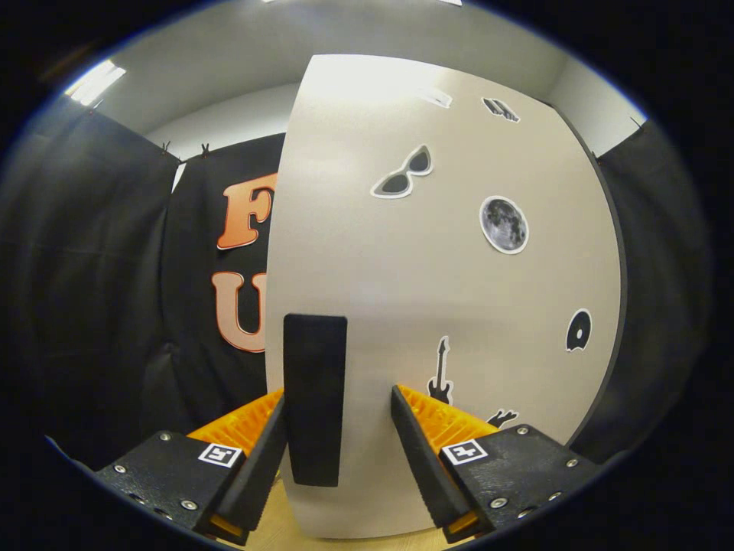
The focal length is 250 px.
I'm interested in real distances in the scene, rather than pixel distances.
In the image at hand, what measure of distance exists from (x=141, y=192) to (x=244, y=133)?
0.572 m

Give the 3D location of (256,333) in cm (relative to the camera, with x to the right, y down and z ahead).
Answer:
(-33.0, 19.8, 68.2)

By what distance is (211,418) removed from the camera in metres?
0.646

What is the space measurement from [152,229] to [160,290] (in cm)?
29.8

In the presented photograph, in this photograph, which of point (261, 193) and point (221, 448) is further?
point (261, 193)

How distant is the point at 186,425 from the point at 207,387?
0.788ft

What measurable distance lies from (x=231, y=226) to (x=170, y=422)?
2.921ft

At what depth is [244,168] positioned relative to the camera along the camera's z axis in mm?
805

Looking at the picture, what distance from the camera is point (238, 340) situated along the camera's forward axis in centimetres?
68.6

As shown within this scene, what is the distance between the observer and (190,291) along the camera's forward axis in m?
0.727

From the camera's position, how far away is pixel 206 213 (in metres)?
0.779

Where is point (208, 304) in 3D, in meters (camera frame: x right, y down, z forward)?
(-0.531, 0.110, 0.718)

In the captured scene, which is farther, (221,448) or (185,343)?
(185,343)

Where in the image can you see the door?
[445, 291]

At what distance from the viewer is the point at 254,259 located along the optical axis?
0.721 meters

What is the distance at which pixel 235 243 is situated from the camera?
0.739 metres

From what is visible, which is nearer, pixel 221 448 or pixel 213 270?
pixel 221 448

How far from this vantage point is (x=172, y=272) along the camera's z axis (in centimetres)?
73.9
